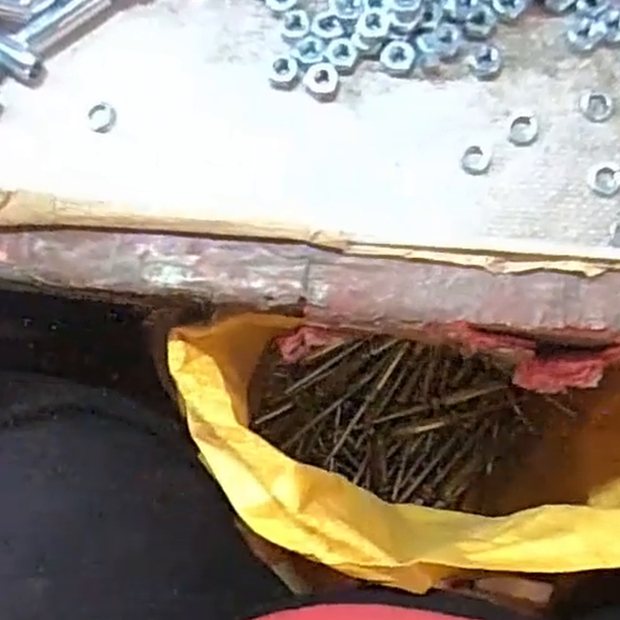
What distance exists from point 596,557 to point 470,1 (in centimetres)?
25.9

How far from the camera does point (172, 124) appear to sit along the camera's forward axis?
0.347 metres

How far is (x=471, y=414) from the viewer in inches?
25.36

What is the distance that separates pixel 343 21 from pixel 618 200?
0.141 meters

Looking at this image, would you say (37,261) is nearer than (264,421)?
Yes

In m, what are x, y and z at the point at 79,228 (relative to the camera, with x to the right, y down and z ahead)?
(-0.101, -0.036, 0.340)

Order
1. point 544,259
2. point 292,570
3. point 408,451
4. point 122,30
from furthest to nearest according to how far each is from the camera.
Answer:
point 408,451 → point 292,570 → point 122,30 → point 544,259

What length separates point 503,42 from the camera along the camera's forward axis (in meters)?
0.340

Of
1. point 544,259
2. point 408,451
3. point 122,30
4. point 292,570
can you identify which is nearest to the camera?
point 544,259

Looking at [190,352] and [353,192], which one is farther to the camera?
[190,352]

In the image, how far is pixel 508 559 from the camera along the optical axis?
1.166 ft

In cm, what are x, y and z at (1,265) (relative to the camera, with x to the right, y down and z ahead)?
(-13.5, -1.9, 34.1)

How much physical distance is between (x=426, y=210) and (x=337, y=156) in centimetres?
4.5

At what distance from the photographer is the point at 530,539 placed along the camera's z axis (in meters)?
0.371

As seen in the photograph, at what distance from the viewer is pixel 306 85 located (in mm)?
343

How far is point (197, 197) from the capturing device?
1.108ft

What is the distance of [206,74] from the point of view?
351mm

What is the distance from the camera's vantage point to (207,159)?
34.3 centimetres

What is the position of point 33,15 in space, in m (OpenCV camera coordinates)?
(-0.121, -0.129, 0.348)

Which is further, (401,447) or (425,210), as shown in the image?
(401,447)

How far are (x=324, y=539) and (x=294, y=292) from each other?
0.124 metres

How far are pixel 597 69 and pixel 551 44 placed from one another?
0.023 m

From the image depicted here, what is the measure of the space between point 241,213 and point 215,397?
89 millimetres
